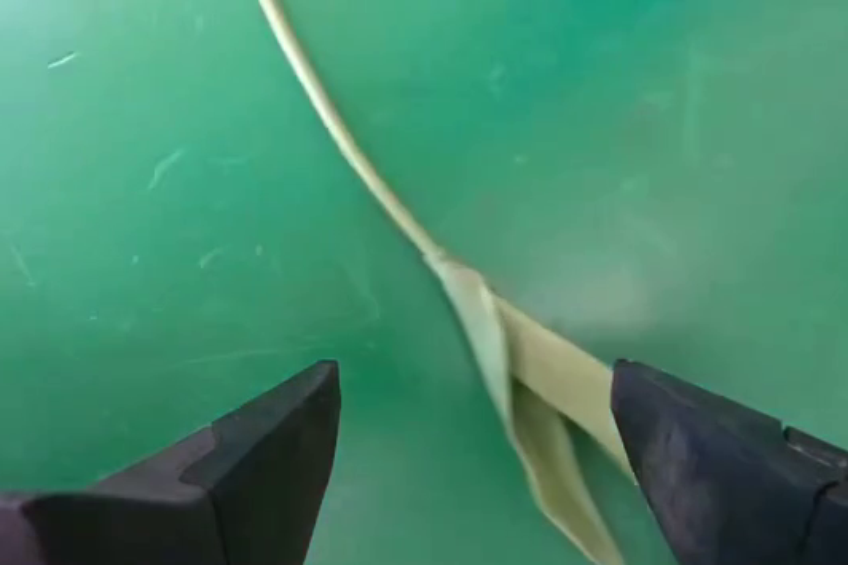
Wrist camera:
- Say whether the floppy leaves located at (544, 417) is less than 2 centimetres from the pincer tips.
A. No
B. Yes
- A
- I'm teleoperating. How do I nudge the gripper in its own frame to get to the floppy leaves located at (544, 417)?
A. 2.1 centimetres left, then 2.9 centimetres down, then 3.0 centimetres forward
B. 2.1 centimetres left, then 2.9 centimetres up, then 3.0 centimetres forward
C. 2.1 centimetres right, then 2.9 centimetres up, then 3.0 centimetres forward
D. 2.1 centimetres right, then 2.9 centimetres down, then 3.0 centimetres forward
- D
